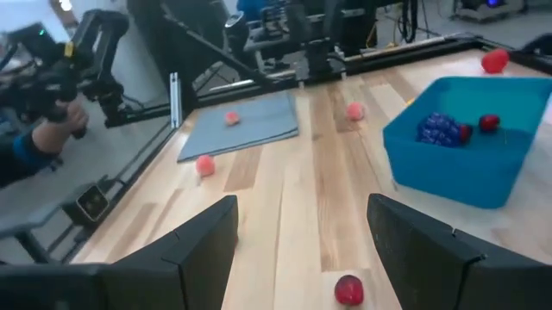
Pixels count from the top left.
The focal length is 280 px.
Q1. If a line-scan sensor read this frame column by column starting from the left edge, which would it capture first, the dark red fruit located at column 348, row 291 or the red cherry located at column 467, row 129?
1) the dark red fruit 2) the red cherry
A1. 1

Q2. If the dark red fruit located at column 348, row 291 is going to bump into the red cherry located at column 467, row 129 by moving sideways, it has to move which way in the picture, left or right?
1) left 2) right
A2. 2

